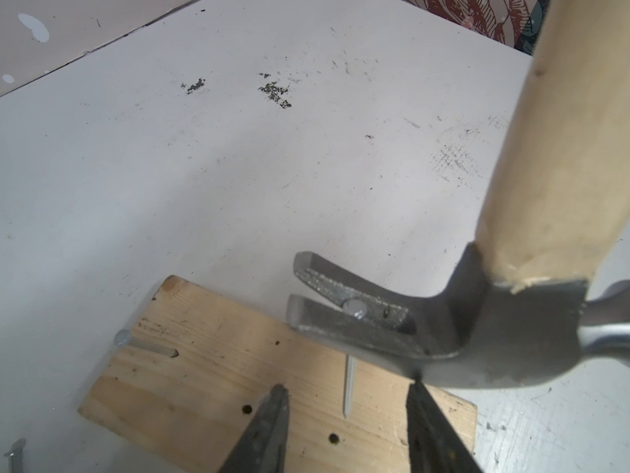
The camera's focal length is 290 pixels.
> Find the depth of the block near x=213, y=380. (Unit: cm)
~16.9 centimeters
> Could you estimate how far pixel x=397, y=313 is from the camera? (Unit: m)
~0.094 meters
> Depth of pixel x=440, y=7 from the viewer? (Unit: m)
~0.466 meters
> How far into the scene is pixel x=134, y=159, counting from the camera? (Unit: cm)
~30.0 centimeters
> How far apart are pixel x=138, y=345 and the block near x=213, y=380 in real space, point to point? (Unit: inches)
~1.9 inches
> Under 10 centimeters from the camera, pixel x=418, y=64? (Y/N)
N
